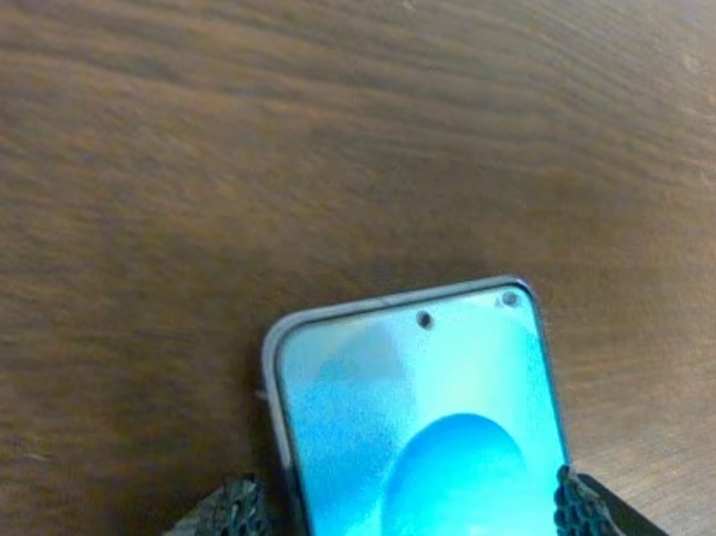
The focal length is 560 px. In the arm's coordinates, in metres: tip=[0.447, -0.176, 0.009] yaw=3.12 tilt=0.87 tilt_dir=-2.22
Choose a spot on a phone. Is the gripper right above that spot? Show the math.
Phone: pixel (409, 388)
Where the gripper would land: (379, 496)
Offset right in the picture ≈ 0.006 m
Offset up in the picture ≈ 0.020 m
Picture right, in the arm's axes = (cos(yaw), sin(yaw)) = (cos(3.12), sin(3.12)) = (-1.000, 0.022)
Picture up, in the arm's axes = (-sin(yaw), cos(yaw)) = (-0.022, -1.000)
Move = offset right × picture right + offset up × picture up = 0.006 × (-1.000, 0.022) + 0.020 × (-0.022, -1.000) = (-0.006, -0.020) m
Target = tip + move = (0.447, -0.176) + (-0.006, -0.020) = (0.441, -0.196) m
Length of the move = √((-0.006)² + (-0.020)²) = 0.021 m
Lined up (within 0.02 m)? 0.021 ≥ 0.02, so no
